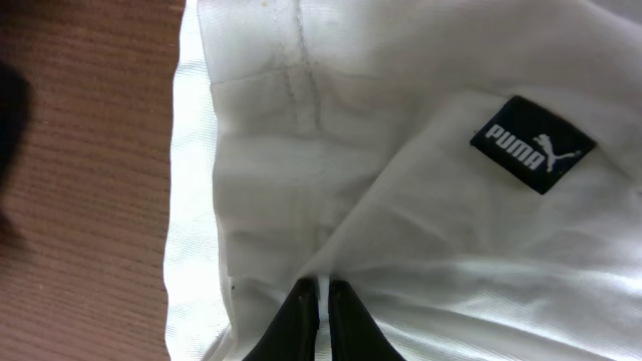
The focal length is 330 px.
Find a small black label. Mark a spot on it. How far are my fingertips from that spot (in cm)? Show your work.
Where the fingertips would meet: pixel (320, 296), depth ~ 9.5 cm
Small black label: pixel (531, 143), depth ~ 8.0 cm
Forward = object depth - fingertip depth = 8.0 - 9.5 = -1.5 cm
Right of the fingertips ~ 5.3 cm
Down from the fingertips ~ -4.3 cm
Distance = sqrt(forward**2 + right**2 + down**2) = sqrt((-1.5)**2 + 5.3**2 + (-4.3)**2) = 7.0 cm
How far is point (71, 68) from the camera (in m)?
0.090
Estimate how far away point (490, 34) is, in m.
0.075
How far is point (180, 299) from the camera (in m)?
0.106
